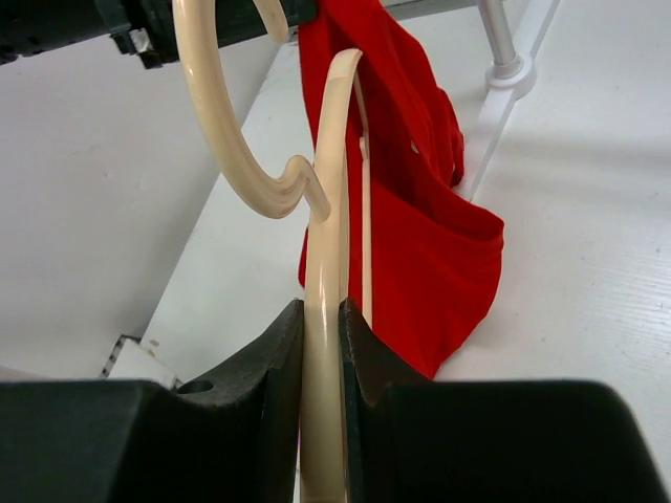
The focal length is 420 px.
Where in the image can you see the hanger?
(325, 314)

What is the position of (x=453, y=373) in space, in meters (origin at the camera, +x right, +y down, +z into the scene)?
(0.122, 0.125, 0.436)

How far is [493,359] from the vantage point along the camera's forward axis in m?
0.42

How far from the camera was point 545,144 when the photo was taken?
473 mm

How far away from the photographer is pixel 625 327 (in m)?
0.37

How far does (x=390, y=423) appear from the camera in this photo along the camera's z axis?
0.03 metres

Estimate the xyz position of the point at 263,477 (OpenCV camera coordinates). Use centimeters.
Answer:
(-1.2, 3.6, 6.6)

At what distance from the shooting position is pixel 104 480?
30 millimetres

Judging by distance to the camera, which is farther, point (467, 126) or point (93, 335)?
point (93, 335)

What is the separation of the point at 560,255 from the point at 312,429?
391 mm

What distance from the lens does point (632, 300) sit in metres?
0.37

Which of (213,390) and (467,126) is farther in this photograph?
(467,126)

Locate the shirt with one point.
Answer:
(419, 220)

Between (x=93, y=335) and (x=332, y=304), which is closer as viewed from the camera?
(x=332, y=304)

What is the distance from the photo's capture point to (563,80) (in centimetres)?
48.9

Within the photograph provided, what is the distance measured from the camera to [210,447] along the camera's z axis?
0.05m

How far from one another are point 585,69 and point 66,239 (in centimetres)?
81.6

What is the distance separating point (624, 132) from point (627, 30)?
13.6cm

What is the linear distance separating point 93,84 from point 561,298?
2.495ft
